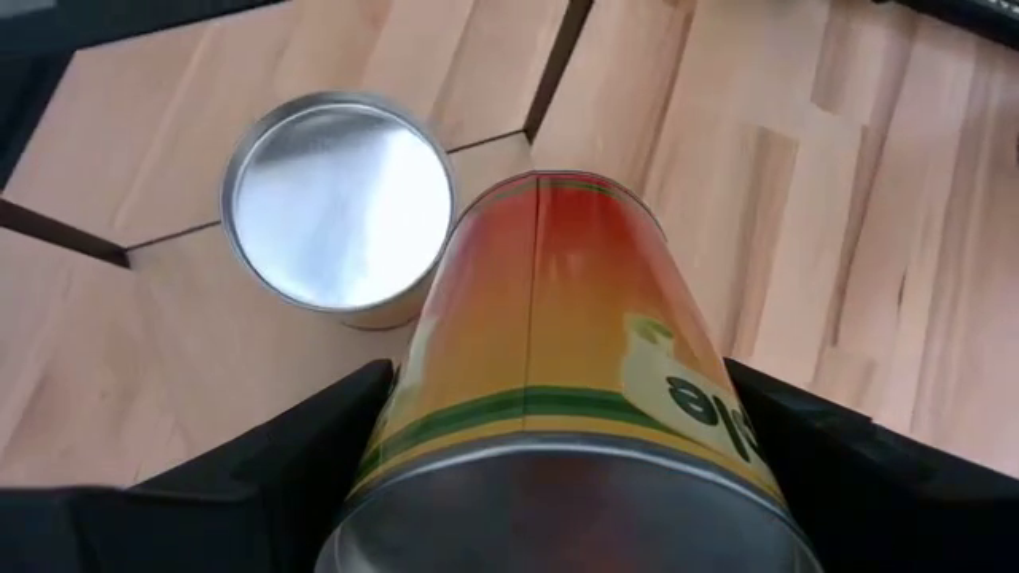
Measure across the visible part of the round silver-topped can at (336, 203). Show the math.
True span ≈ 6.6 cm
Edges: (299, 304), (377, 97)
Apparent span = sqrt((377 - 299)^2 + (304 - 97)^2) = 221 px
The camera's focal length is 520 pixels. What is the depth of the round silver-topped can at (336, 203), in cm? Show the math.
Distance from the camera = focal length * true span / apparent span = 520 * 6.6 / 221 = 15.5 cm
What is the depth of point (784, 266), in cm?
32.8
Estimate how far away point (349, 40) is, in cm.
30.8
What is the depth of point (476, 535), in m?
0.07
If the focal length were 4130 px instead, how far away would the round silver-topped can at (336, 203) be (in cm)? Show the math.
Distance from the camera = focal length * true span / apparent span = 4130 * 6.6 / 221 = 123.3 cm
